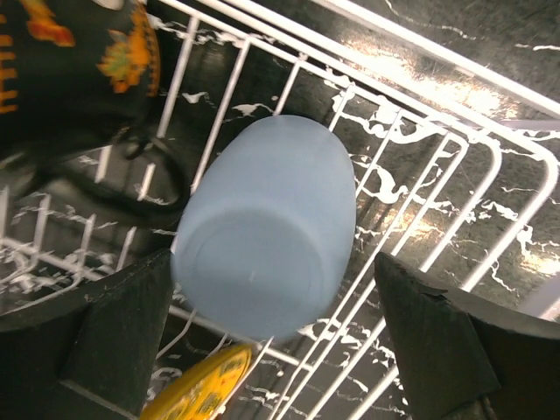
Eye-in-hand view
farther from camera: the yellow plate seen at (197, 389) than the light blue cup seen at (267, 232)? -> Yes.
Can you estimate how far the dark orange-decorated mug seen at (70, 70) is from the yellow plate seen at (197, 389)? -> 6.6 in.
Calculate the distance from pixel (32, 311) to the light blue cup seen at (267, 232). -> 2.4 in.
